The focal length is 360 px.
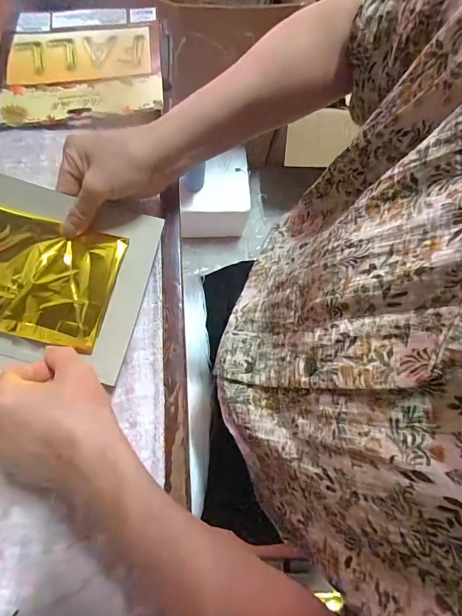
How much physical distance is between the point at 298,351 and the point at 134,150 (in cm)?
22.0

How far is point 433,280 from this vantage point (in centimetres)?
19.8

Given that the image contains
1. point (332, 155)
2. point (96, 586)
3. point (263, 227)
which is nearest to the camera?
point (96, 586)

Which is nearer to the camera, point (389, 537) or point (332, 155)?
point (389, 537)

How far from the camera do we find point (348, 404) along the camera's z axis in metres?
0.233

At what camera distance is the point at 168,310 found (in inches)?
14.07

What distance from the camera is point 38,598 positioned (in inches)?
11.33

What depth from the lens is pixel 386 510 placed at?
204 millimetres

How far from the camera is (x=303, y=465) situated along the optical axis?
10.39 inches

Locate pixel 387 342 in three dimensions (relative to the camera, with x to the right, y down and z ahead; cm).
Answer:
(9.0, 2.0, 22.0)

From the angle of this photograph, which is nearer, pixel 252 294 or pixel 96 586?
pixel 96 586

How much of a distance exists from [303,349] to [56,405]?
0.183m

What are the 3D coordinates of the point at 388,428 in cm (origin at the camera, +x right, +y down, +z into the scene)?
(8.5, 6.6, 20.9)

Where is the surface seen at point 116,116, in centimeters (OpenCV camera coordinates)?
(-13.2, -21.9, 39.8)

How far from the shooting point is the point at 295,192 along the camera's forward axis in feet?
3.973

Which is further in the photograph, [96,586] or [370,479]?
[96,586]

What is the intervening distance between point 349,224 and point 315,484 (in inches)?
7.08

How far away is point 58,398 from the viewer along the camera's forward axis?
0.822 feet

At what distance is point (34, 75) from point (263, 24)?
0.570 m

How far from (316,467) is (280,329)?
4.64 inches

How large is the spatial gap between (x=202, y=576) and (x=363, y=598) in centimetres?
9.5

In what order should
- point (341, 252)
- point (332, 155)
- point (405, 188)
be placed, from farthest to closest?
point (332, 155)
point (341, 252)
point (405, 188)

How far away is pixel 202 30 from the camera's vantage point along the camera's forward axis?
0.754m
